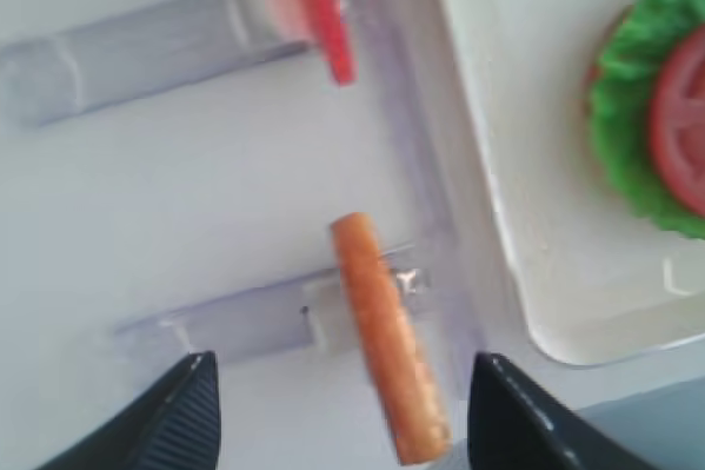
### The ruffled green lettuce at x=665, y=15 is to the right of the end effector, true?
Yes.

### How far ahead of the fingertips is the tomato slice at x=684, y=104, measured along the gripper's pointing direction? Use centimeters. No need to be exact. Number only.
13

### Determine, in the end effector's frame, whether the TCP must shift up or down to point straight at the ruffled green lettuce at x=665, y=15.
up

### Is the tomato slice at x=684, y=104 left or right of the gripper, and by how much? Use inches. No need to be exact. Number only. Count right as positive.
+5

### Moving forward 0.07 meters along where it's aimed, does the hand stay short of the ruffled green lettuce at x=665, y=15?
Yes.

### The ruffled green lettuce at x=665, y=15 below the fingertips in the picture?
No.

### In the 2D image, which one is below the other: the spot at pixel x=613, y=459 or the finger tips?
The spot at pixel x=613, y=459.

